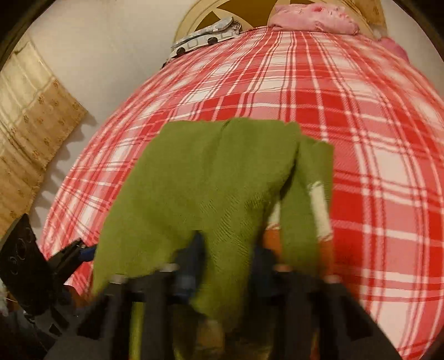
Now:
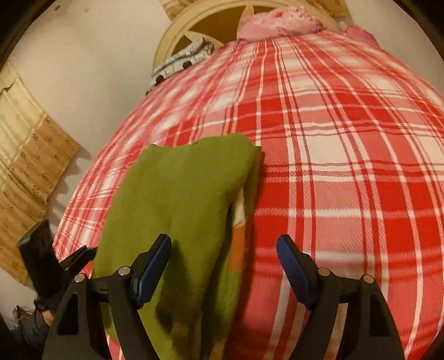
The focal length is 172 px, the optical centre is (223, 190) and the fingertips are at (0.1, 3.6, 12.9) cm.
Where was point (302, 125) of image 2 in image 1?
[368, 134]
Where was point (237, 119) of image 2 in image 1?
[296, 107]
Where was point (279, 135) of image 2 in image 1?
[347, 138]
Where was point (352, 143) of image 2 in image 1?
[411, 166]
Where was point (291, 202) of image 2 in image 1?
[367, 217]
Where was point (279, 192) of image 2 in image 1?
[353, 203]
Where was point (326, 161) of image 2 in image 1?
[392, 180]
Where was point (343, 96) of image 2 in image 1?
[400, 114]
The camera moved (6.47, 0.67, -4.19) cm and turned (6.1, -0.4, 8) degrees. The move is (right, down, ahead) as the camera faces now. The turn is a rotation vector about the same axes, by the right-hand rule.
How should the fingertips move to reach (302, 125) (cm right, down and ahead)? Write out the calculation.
In image 1: (368, 134)
Lens distortion: too large to triangulate
Depth ≈ 19.0 cm
Right of the camera ≈ 10.0 cm
Down from the camera ≈ -8.2 cm
From the fingertips = (right, down, depth) - fingertips = (10.0, -8.2, 19.0) - (0.1, 3.6, 12.9) = (9.9, -11.8, 6.1) cm
Between the fingers? no
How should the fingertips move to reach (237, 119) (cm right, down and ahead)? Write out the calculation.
In image 1: (296, 107)
Lens distortion: too large to triangulate
Depth ≈ 25.6 cm
Right of the camera ≈ 2.3 cm
Down from the camera ≈ -11.3 cm
From the fingertips = (right, down, depth) - fingertips = (2.3, -11.3, 25.6) - (0.1, 3.6, 12.9) = (2.2, -14.9, 12.7) cm
Between the fingers? no
